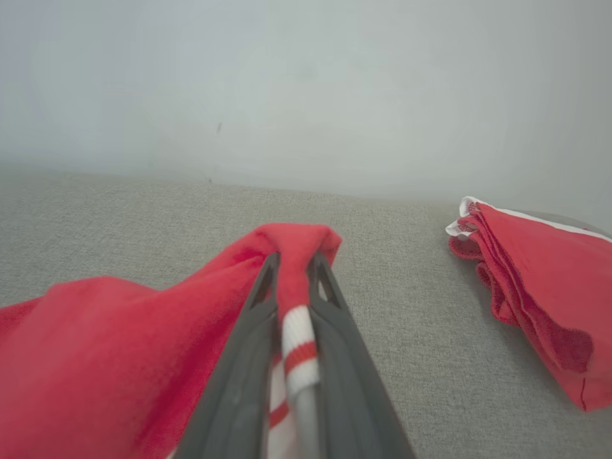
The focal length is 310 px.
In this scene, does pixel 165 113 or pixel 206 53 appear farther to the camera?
pixel 165 113

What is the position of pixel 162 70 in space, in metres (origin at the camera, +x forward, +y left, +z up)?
(0.395, 0.177, 0.197)

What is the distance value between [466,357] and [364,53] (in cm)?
33.4

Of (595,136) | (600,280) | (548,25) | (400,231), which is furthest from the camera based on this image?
(595,136)

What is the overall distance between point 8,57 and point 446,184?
614 mm

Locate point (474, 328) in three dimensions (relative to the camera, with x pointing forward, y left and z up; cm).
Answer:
(20.4, -11.6, -6.7)

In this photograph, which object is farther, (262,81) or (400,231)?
(262,81)

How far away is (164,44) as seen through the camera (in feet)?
1.238

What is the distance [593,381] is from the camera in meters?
0.151

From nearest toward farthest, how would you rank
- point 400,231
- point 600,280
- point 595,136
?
point 600,280 → point 400,231 → point 595,136

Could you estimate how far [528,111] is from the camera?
1.246 feet

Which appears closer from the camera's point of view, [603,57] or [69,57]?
[603,57]

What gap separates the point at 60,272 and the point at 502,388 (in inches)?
12.28

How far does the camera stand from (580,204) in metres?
0.443

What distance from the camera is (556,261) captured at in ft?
0.632

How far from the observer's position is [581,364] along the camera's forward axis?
0.139 metres

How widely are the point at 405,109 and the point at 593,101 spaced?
224 millimetres

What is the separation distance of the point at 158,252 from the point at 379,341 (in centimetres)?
18.3

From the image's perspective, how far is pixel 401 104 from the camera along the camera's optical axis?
0.392 m

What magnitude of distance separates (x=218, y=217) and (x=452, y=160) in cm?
32.4

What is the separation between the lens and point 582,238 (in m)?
0.235

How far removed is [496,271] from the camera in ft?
0.662

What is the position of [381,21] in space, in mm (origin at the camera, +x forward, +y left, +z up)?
(345, -82, 224)
